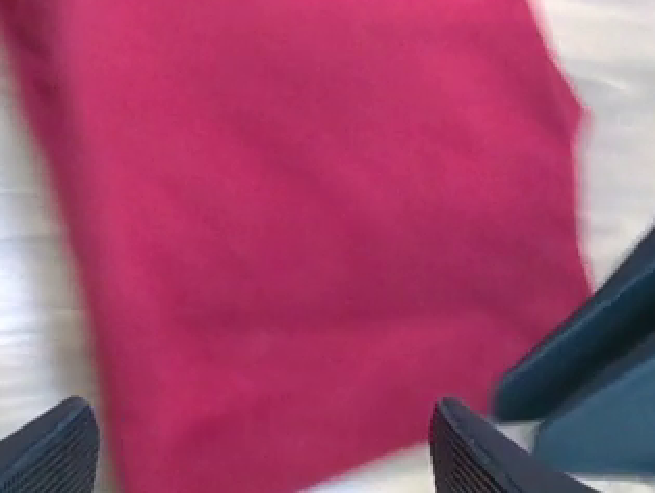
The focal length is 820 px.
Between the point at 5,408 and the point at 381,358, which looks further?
the point at 381,358

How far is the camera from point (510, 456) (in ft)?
0.363

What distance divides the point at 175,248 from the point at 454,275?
131 millimetres

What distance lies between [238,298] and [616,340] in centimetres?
14.1

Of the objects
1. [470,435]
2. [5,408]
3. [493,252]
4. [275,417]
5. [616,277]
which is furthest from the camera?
[493,252]

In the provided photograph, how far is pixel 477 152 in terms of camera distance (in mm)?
373

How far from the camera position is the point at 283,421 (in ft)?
1.033

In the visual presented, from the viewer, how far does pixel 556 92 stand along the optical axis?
0.402m

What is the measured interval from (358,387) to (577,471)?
0.457 ft

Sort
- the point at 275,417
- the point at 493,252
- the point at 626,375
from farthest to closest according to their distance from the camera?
the point at 493,252 > the point at 275,417 > the point at 626,375

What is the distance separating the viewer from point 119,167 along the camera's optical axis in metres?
0.286

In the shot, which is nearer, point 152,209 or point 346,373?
point 152,209

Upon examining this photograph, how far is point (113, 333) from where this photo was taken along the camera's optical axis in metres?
0.275

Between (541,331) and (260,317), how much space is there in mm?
149

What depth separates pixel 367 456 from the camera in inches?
13.13

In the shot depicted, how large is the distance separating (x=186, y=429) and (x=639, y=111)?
29.8 centimetres

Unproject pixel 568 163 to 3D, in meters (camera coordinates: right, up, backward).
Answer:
(0.116, 0.039, -0.404)

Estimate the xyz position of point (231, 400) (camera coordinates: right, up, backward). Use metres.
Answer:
(-0.036, -0.059, -0.304)

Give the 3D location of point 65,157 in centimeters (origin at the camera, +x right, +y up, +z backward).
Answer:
(-9.0, 3.0, -27.7)

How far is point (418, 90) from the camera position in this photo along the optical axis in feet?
1.180

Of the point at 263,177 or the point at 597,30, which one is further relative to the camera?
the point at 597,30

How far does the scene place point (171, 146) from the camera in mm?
298

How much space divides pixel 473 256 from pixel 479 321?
2.9 centimetres
